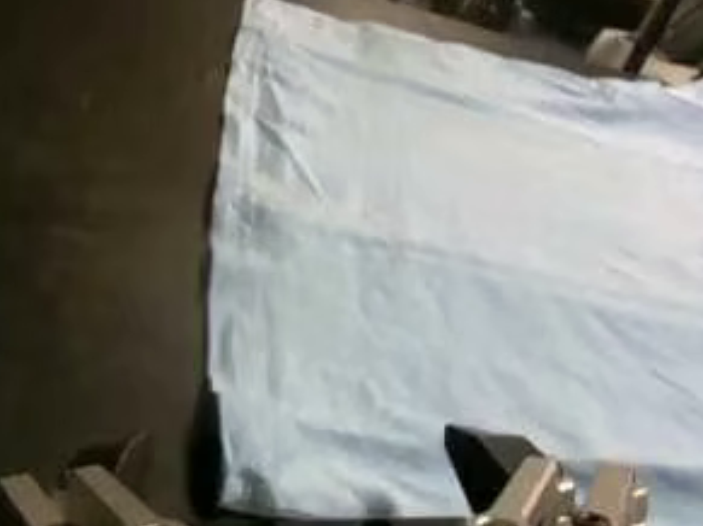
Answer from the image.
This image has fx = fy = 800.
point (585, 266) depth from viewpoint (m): 0.396
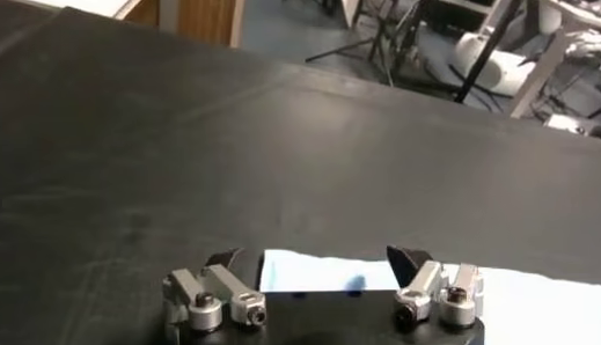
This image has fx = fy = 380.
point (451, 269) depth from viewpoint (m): 0.267
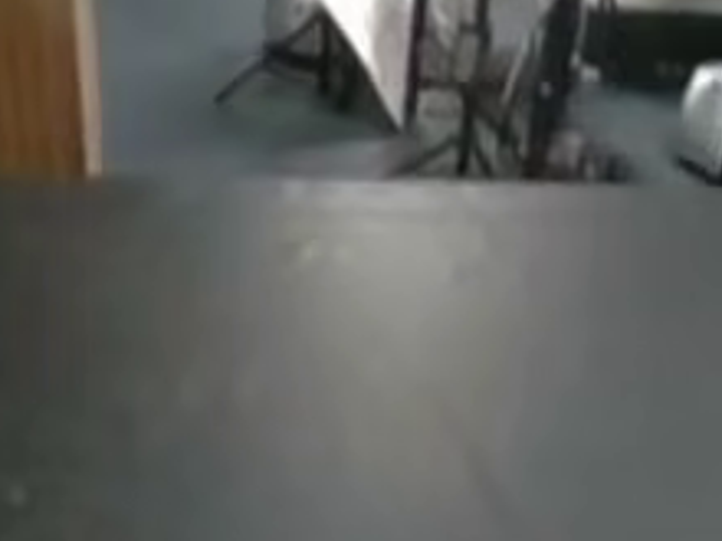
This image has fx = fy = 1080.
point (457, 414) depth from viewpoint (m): 0.425
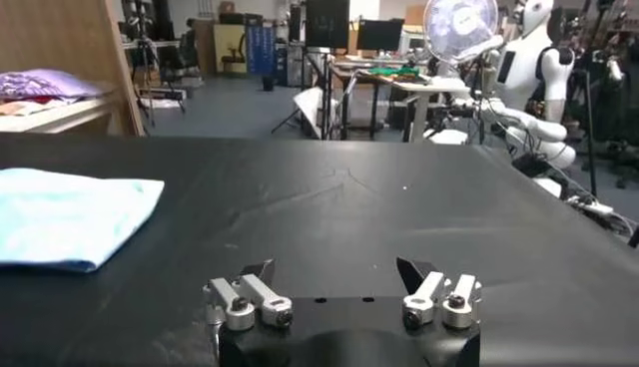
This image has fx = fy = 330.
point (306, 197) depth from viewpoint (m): 0.515
